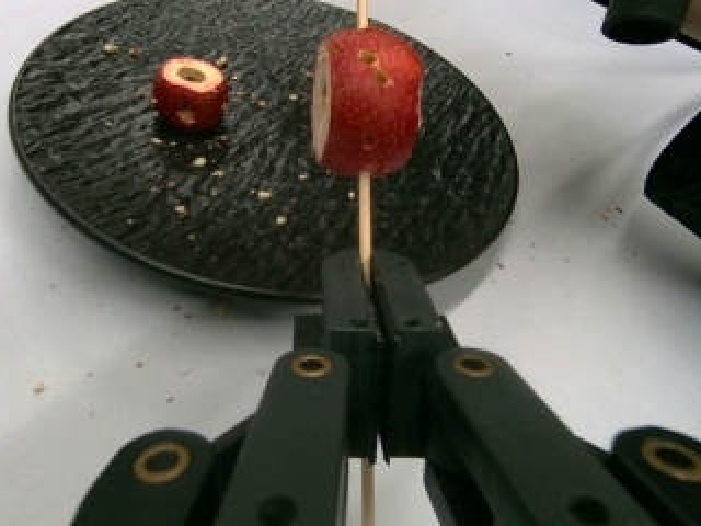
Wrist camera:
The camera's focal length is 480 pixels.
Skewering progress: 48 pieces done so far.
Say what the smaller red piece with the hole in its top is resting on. The black plate.
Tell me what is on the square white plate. The plate is round and black; it holds a small red piece and crumbs.
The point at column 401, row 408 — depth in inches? about 3.1 in
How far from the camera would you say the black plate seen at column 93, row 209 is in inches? about 5.6 in
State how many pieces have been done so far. 48 pieces.
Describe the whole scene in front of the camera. A black gripper holds a thin wooden skewer with a piece of red-skinned fruit threaded on it. Behind it, a round, dark textured plate holds a smaller red piece and some crumbs. The plate rests on a white surface with more crumbs scattered around, and parts of dark objects show at the right edge.
